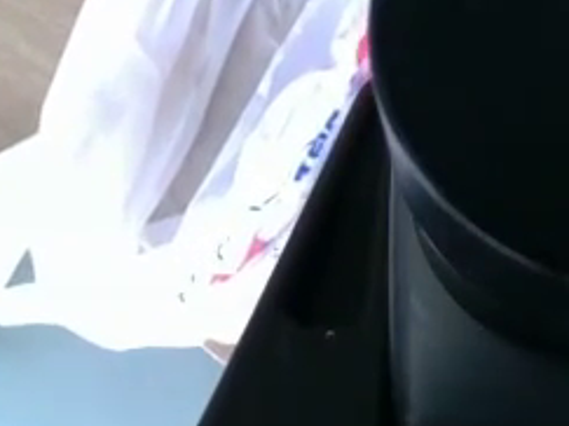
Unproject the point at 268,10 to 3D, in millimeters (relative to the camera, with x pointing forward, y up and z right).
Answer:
(418, 110, -8)

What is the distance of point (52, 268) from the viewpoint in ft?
1.288

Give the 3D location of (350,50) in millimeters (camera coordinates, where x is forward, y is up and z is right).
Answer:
(325, 70, 28)

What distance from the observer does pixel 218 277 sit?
356mm

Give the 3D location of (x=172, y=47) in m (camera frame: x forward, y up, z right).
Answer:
(0.440, 0.092, -0.060)

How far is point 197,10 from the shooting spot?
1.449 ft

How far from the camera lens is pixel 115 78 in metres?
0.433

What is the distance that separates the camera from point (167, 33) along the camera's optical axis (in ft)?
1.433

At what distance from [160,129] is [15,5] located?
188 mm

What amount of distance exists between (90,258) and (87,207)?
0.029 m

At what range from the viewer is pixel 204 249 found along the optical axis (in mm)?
345

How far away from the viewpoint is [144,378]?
1411 mm

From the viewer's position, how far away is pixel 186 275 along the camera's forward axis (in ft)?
1.159

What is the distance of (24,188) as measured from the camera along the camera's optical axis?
15.74 inches
